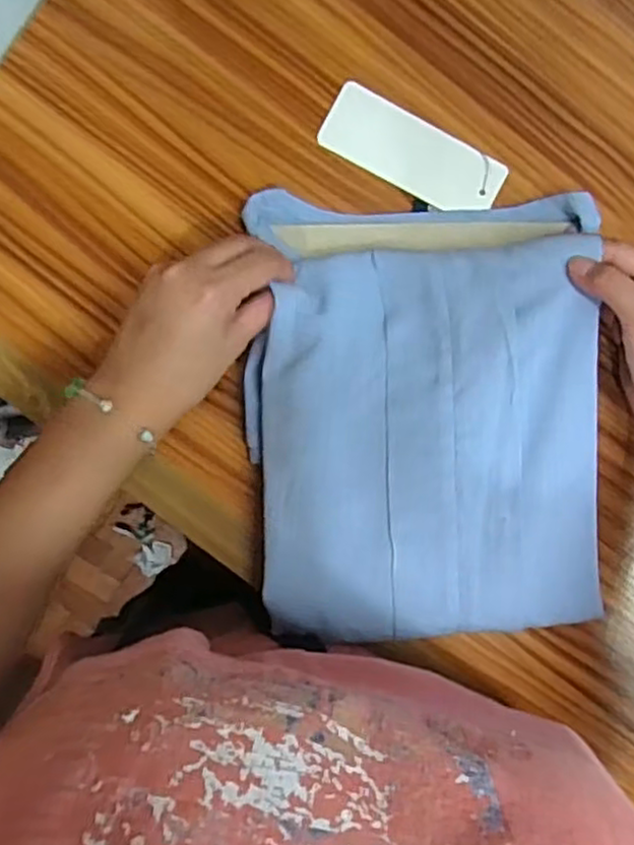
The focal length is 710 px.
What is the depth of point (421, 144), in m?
0.45
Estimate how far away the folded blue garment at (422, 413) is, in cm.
44.0
